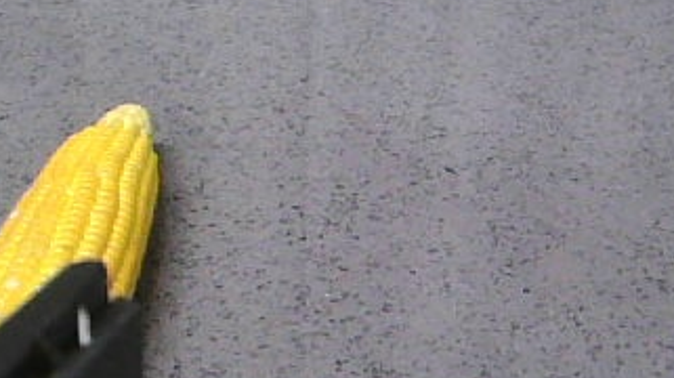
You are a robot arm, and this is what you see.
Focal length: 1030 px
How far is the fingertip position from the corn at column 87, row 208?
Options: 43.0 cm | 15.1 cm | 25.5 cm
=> 25.5 cm
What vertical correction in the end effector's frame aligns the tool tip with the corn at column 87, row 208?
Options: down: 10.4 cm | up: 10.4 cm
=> down: 10.4 cm
